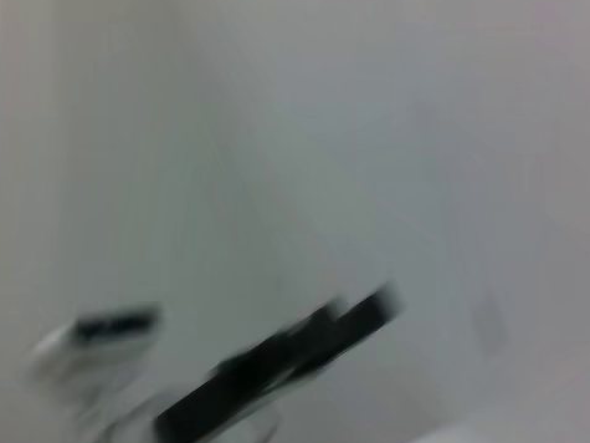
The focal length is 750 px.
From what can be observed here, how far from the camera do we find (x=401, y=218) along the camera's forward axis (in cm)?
72.3

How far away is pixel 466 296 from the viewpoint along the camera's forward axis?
69.3 centimetres

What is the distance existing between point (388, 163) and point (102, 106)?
0.338 m

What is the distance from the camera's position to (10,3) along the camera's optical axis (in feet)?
2.715

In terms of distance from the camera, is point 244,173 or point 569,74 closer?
point 569,74

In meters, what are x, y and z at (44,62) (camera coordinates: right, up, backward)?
(-0.276, 0.174, -0.837)

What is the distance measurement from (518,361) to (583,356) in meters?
0.068

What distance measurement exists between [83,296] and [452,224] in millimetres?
435

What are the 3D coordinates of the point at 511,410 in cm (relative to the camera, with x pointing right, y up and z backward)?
(19.8, -17.3, -69.1)

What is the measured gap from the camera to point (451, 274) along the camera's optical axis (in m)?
0.699

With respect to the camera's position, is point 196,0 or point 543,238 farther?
point 196,0

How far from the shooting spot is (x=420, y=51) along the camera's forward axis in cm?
65.4

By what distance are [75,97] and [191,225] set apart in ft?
0.628

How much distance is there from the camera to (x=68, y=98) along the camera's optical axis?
84.2cm

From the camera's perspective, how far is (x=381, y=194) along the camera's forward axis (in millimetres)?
733

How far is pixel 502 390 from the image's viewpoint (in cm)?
69.3

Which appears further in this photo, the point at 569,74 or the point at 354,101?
the point at 354,101

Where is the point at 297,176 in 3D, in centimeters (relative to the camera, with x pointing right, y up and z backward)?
(0.3, 4.9, -81.1)

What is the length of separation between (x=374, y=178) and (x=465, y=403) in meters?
0.236

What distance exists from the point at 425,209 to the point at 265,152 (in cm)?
22.0

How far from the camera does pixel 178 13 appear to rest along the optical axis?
841 millimetres
